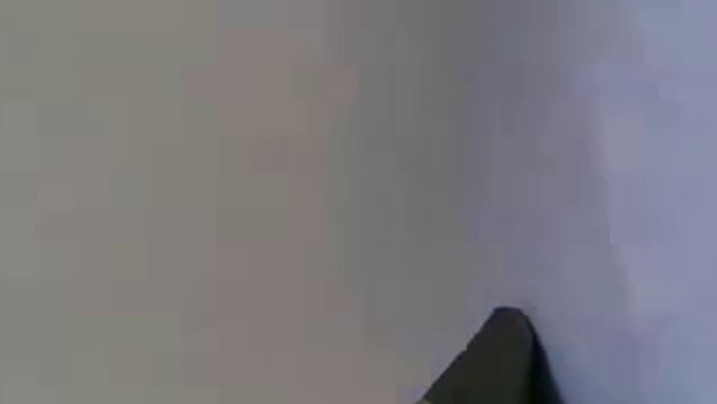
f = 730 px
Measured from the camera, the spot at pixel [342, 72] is 6.5 in away.
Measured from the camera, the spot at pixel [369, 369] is 6.9 in away.
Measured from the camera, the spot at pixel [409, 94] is 6.3 in away.
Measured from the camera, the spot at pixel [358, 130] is 6.6 in away.
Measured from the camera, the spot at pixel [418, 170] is 6.4 in away.
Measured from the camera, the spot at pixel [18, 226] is 8.1 in away.
